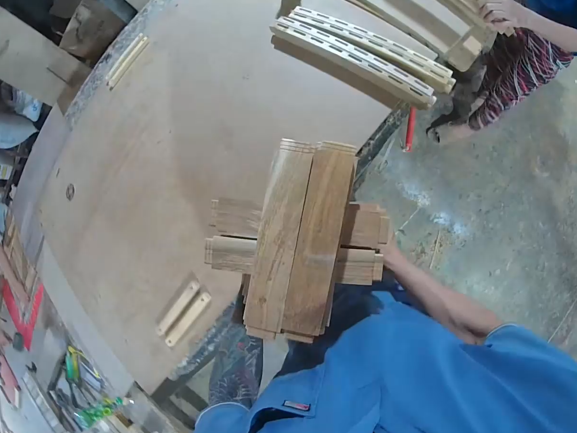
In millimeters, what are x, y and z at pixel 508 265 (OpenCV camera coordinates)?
(1186, 289, 1251)

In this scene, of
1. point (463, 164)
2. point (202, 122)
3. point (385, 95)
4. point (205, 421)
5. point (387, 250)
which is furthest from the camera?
point (463, 164)

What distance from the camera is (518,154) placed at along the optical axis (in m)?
1.248

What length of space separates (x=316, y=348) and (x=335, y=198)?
0.767ft

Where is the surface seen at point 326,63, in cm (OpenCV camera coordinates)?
(8.5, -35.8, 61.6)

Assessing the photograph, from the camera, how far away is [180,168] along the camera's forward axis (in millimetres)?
702

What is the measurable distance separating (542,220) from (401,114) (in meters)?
1.334

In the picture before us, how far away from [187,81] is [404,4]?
0.635 m

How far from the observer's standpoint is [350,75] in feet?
1.976

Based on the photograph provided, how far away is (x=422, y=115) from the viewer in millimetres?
1353

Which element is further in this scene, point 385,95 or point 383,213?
point 385,95

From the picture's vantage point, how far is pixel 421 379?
232mm

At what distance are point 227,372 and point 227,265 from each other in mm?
171

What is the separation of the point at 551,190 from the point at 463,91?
0.811 metres

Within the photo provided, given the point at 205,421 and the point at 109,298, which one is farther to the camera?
the point at 109,298

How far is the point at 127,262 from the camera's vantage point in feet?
2.376

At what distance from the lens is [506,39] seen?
2.333 feet

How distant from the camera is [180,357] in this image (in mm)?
691

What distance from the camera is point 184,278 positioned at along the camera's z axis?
67.2 cm

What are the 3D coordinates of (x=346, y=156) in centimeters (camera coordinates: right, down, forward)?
(6.7, -6.9, 32.8)

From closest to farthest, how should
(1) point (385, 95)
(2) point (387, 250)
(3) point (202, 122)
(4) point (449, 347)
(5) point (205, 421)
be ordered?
(4) point (449, 347) < (5) point (205, 421) < (2) point (387, 250) < (1) point (385, 95) < (3) point (202, 122)

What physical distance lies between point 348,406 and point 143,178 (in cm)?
73.0
